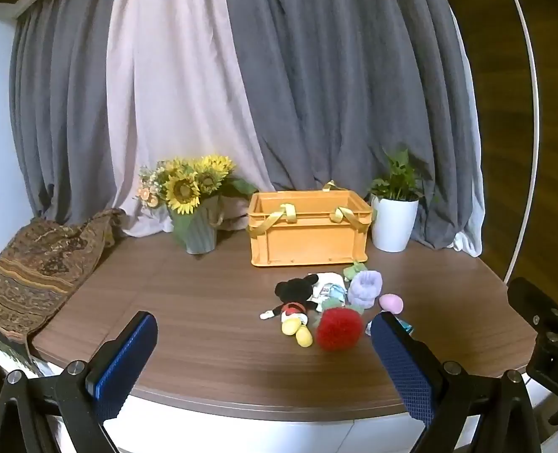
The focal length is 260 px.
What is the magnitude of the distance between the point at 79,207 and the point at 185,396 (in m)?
0.840

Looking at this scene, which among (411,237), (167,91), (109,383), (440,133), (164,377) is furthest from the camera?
(411,237)

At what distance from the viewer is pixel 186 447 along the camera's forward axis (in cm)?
34.6

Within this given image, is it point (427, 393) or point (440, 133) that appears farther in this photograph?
point (440, 133)

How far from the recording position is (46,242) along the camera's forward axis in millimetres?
682

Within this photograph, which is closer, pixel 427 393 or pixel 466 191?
pixel 427 393

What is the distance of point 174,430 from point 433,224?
2.777ft

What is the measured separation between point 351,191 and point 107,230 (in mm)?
779

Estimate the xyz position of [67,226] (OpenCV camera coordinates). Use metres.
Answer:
(-0.860, -0.012, 0.800)

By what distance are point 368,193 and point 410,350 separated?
769 millimetres

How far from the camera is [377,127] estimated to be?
722 millimetres

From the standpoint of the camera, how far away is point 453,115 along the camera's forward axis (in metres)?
0.544

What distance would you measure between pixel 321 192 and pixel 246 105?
1.187 ft

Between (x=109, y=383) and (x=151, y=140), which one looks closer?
(x=109, y=383)

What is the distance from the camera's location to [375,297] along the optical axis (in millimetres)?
457

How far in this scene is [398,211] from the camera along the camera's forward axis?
0.622 meters

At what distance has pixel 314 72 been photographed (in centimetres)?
64.5

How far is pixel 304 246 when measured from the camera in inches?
24.32

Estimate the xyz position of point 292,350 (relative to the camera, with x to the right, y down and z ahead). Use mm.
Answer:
(25, 202, 390)

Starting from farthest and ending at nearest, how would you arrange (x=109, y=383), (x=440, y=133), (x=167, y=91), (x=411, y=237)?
(x=411, y=237) > (x=167, y=91) > (x=440, y=133) > (x=109, y=383)

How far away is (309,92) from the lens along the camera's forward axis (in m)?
0.662

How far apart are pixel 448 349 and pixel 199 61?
3.018 feet

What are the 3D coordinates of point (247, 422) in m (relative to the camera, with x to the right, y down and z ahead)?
(-0.044, 0.294, 0.305)
